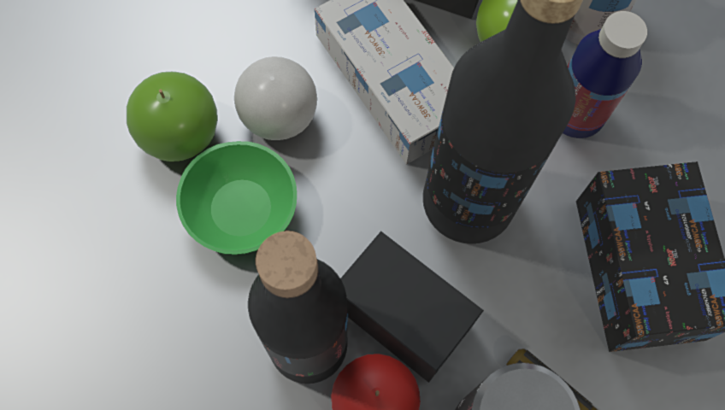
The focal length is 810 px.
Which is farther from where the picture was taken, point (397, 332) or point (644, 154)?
point (644, 154)

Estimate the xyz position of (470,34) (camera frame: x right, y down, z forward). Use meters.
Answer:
(0.095, -0.150, 0.715)

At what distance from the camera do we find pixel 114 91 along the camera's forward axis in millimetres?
690

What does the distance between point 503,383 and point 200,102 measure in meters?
0.31

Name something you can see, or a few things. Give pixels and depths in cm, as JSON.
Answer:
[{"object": "box", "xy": [654, 256], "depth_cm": 58.0}, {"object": "bottle", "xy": [604, 71], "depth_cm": 59.0}]

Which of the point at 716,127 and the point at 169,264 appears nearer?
the point at 169,264

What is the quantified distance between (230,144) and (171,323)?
146 millimetres

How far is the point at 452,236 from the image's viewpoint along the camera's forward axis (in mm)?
642

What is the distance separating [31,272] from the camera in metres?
0.64

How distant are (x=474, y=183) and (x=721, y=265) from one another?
0.642ft

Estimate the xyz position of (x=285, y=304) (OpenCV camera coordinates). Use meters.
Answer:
(-0.041, 0.053, 0.429)

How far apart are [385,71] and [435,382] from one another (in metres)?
0.25

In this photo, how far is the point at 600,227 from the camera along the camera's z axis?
24.01 inches

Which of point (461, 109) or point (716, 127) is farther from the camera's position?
point (716, 127)

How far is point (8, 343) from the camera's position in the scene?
61.6 centimetres

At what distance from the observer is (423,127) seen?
63.7 cm

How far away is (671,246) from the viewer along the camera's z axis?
0.58 m

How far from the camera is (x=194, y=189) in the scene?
0.64 m
